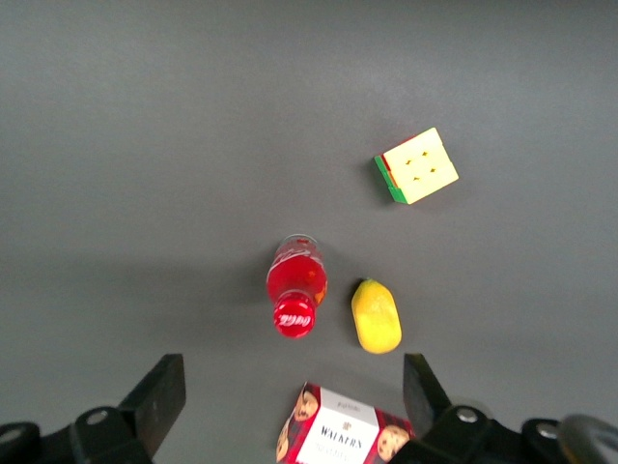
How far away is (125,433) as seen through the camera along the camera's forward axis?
97mm

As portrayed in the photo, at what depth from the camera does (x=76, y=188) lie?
0.408 m

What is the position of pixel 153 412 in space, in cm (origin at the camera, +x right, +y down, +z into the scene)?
(-5.0, 5.6, 11.5)

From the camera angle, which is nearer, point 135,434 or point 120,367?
point 135,434

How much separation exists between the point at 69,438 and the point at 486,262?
43.7cm

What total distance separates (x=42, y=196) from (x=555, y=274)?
599mm

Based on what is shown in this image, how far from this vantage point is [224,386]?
1.478 feet

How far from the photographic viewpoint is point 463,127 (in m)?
0.414

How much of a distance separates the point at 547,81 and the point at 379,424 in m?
0.433

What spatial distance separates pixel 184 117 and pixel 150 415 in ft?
1.152

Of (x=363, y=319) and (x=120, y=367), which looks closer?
(x=363, y=319)

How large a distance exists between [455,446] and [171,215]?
1.281 feet

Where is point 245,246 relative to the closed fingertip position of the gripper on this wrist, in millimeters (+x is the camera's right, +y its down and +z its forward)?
(-68, -37, 270)

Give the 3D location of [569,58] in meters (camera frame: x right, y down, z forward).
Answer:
(0.282, -0.192, 0.406)

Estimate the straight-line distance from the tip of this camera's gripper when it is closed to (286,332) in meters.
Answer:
0.096

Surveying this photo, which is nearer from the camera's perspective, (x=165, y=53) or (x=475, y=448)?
(x=475, y=448)

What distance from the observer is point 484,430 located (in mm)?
89

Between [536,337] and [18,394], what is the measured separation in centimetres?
63.2

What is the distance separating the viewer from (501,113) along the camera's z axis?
41.3 centimetres

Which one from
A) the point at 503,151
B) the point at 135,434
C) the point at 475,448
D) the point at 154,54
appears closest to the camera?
the point at 475,448

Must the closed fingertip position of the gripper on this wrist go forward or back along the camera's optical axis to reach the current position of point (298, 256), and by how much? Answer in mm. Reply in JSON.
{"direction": "forward", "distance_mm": 161}

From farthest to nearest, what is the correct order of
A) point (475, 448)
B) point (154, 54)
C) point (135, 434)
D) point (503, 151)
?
point (503, 151)
point (154, 54)
point (135, 434)
point (475, 448)

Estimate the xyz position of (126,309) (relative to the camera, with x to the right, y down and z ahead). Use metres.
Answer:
(-0.218, 0.090, 0.432)

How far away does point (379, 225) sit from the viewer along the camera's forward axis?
0.427m

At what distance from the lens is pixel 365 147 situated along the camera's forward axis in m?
0.413

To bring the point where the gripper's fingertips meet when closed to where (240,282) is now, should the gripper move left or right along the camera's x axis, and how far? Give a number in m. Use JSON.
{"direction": "left", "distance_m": 0.074}

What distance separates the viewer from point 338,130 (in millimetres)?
409
